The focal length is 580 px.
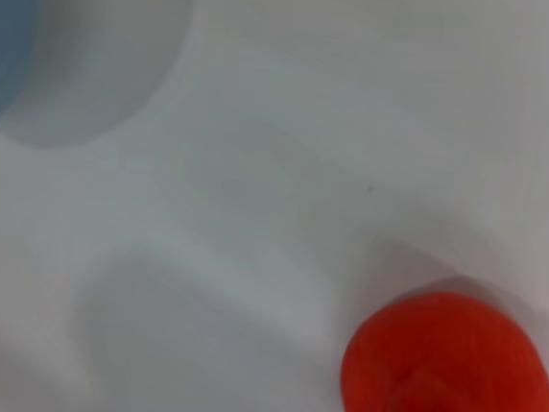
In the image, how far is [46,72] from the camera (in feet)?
1.03

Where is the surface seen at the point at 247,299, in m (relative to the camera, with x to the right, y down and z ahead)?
(-0.013, 0.043, 0.271)

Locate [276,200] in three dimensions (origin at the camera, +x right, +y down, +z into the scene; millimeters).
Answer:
(1, -3, 269)

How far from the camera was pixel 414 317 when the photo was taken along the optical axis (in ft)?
0.74

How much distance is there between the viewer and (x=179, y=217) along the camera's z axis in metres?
0.28

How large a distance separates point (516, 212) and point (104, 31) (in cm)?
22.0

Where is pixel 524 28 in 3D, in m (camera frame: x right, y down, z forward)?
(0.104, -0.074, 0.242)

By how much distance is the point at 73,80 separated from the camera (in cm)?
30.9

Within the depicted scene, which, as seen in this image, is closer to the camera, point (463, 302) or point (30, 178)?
point (463, 302)

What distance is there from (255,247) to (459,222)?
9.1 cm

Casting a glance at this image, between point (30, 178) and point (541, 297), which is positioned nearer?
point (541, 297)

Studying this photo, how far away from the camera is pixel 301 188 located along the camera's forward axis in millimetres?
266

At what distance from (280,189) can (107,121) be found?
100mm

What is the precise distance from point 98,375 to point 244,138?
0.452 feet

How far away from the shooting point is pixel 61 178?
1.005 ft

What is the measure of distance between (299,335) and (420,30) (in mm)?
145

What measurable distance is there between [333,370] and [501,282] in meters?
0.08

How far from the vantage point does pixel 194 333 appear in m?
0.28

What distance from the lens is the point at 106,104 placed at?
11.84 inches

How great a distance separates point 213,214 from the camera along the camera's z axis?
27.8 centimetres
